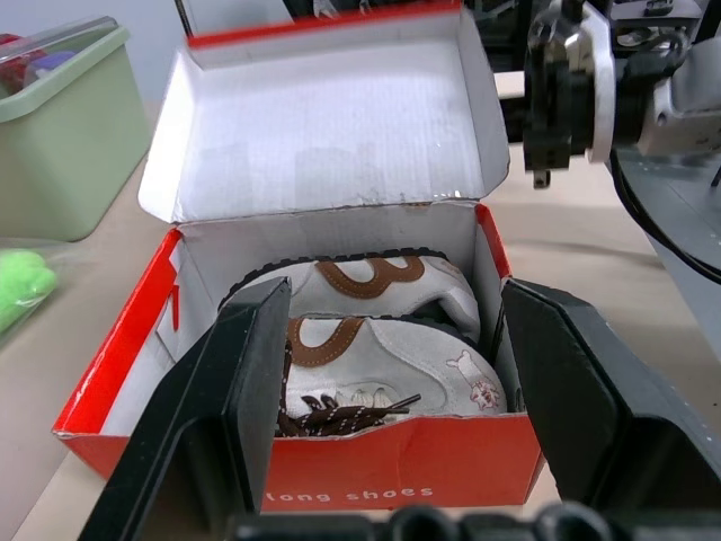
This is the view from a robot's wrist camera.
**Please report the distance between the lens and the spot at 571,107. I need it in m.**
It's about 0.243 meters away.

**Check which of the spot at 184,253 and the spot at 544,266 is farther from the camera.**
The spot at 544,266 is more distant.

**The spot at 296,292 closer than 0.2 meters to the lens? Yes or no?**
No

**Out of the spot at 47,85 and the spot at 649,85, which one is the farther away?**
The spot at 47,85, by depth.

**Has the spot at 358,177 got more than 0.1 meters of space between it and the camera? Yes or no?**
Yes

